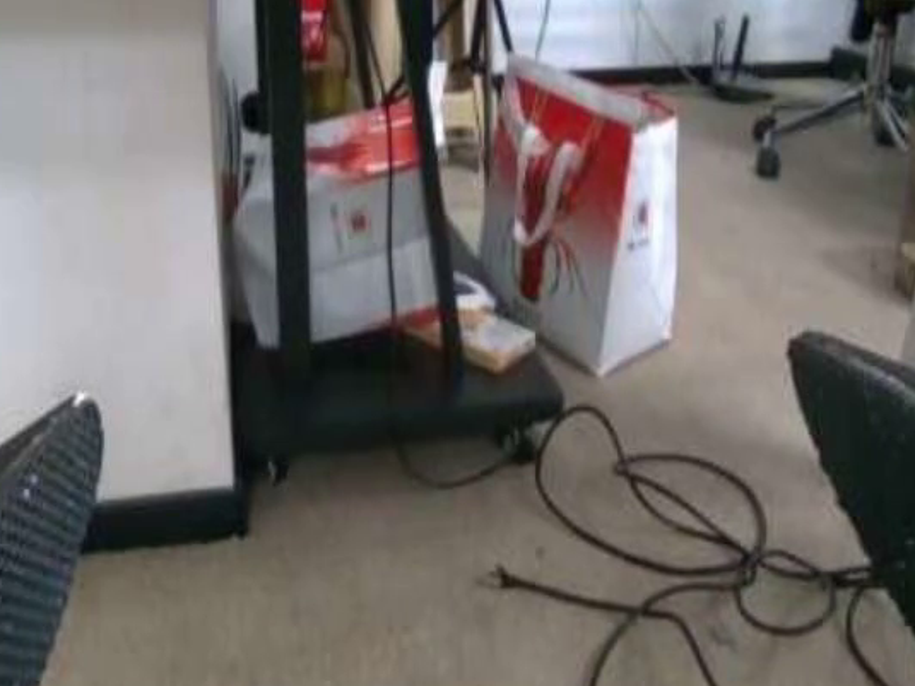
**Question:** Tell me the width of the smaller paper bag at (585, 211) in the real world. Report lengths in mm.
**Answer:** 312 millimeters

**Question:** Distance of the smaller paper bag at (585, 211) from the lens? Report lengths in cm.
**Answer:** 122.7 centimeters

